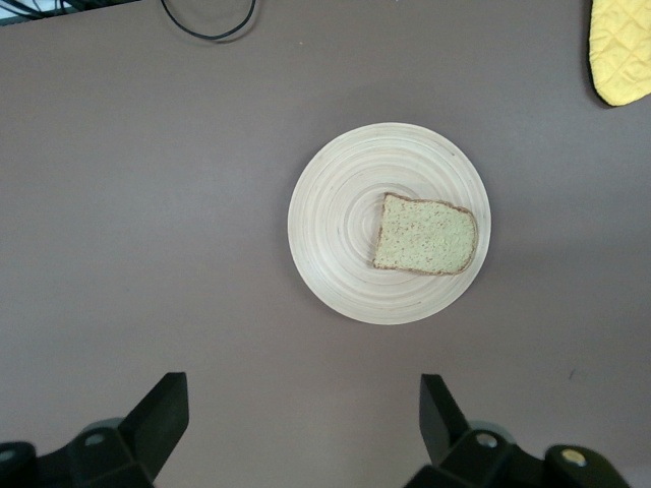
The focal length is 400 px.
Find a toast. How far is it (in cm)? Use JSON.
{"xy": [425, 236], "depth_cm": 59.3}
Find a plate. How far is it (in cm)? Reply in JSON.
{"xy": [331, 229], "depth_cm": 61.8}
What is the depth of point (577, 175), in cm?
60.4
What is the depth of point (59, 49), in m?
0.62
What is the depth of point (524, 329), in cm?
63.8
